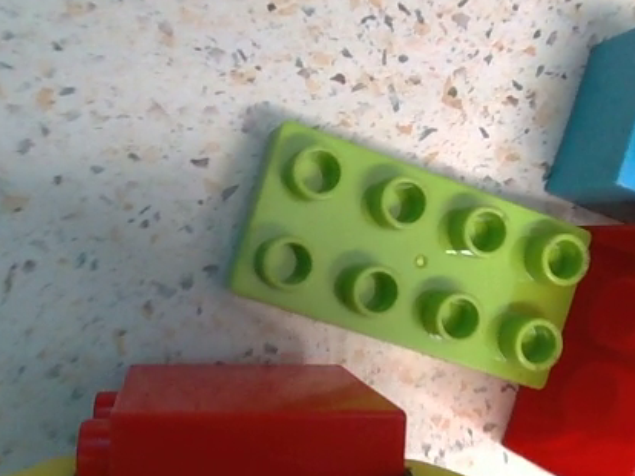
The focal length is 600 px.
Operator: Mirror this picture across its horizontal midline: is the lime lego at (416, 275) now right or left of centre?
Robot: right
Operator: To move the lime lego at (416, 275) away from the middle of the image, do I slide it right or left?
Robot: right
